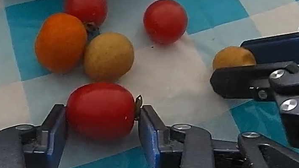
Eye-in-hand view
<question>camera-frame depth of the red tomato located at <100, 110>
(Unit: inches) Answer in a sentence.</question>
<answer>The red tomato located at <100, 110> is at a depth of 5.5 in.</answer>
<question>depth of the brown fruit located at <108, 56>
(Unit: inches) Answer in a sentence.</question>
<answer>The brown fruit located at <108, 56> is at a depth of 6.8 in.</answer>
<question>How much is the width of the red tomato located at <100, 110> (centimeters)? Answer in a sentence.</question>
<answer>The breadth of the red tomato located at <100, 110> is about 3.2 cm.</answer>
